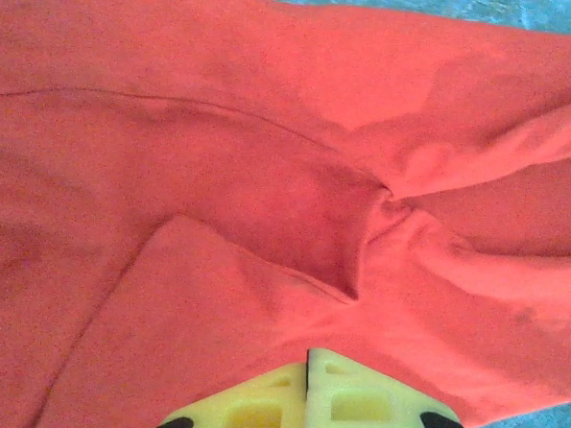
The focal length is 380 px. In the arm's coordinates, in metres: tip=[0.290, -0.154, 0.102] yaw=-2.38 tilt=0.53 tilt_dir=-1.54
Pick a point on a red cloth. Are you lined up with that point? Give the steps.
Red cloth: at (244, 184)
Going straight down, the gripper lands at: (240, 295)
Offset right in the image ≈ 0.003 m
Offset up in the image ≈ 0.051 m
Image right, in the arm's axes = (cos(yaw), sin(yaw)) = (cos(-2.38), sin(-2.38)) = (-0.724, -0.690)
Image up, in the arm's axes = (-sin(yaw), cos(yaw)) = (0.690, -0.724)
Move = offset right × image right + offset up × image up = 0.003 × (-0.724, -0.690) + 0.051 × (0.690, -0.724) = (0.033, -0.039) m
Goal = tip + move = (0.290, -0.154) + (0.033, -0.039) = (0.323, -0.193) m
Distance to move = √(0.033² + (-0.039)²) = 0.051 m
Lined up (within 0.02 m)? 0.051 ≥ 0.02, so no
